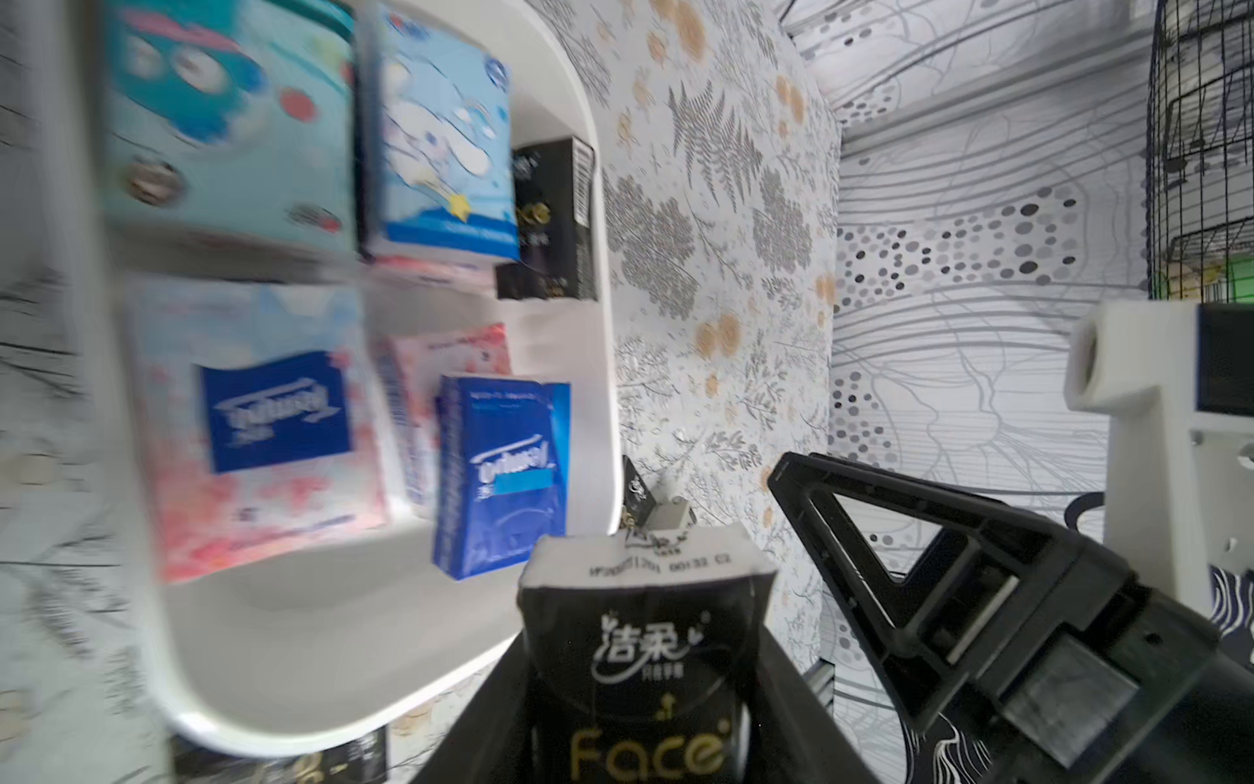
- 0.08 m of clearance, enough for the blue Tempo packet at column 503, row 467?
- yep
- Guess how far the white storage box is from the lens. Give it in m.
- 0.225 m
- The black Face tissue packet at column 644, row 645 is how far from the blue Tempo packet at column 503, row 467? Give it in m.
- 0.123 m
- From the camera's point of view, is the black Face tissue packet at column 644, row 645 or the blue Tempo packet at column 503, row 467 farther away?
- the blue Tempo packet
